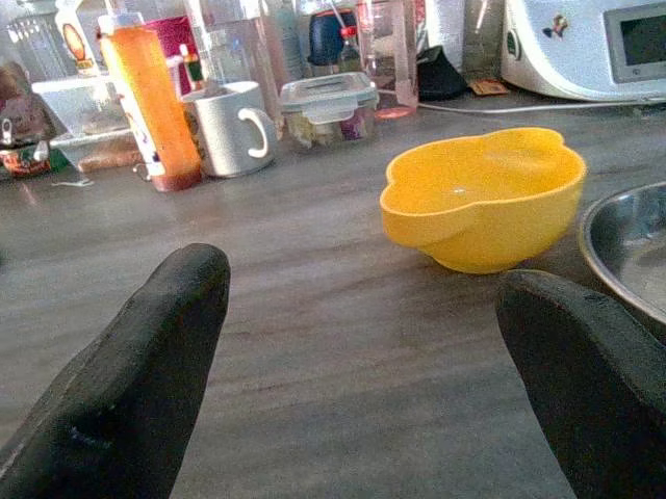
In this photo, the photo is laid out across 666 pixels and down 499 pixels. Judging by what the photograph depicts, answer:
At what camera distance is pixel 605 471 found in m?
0.066

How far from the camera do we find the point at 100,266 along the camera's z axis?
326mm

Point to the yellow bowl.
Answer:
(482, 198)

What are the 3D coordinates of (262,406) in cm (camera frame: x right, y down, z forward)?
(-3.2, 7.1, 18.6)

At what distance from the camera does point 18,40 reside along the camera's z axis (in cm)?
66.6

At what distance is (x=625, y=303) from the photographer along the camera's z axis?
165mm

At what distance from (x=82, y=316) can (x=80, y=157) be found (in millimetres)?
388

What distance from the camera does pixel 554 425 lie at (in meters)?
0.080

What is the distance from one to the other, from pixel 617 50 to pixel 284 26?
1.485ft

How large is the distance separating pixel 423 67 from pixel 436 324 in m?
0.502

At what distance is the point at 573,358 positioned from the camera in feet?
0.238

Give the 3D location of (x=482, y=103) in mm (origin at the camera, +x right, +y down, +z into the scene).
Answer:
(202, -196, 573)

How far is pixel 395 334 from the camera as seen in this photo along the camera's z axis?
0.213 m

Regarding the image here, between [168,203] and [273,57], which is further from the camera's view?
[273,57]

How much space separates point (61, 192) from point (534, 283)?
1.861 ft

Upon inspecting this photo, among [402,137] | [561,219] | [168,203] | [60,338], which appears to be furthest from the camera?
[402,137]

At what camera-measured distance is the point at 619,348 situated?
0.212ft

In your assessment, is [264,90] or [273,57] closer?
[264,90]
